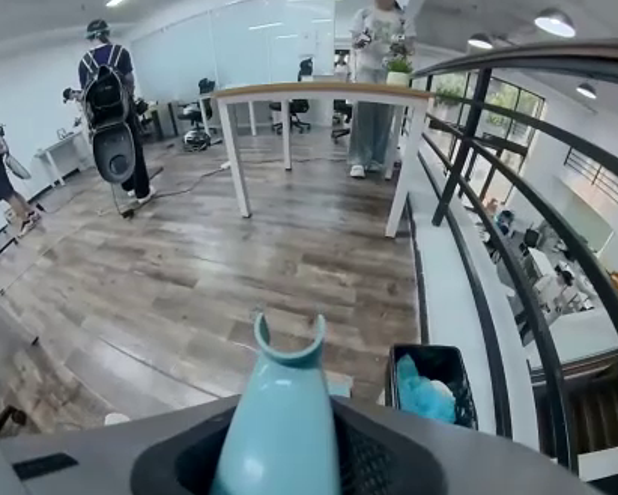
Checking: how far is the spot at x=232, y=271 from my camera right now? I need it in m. It's about 1.073 metres away.
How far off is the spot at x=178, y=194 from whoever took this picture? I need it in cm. About 182.8 centimetres.
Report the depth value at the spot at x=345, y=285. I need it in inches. Roughly 39.9 inches.
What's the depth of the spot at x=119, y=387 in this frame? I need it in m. 0.580 metres or so.
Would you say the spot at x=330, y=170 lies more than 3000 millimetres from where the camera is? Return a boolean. False
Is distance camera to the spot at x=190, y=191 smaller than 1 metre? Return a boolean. False
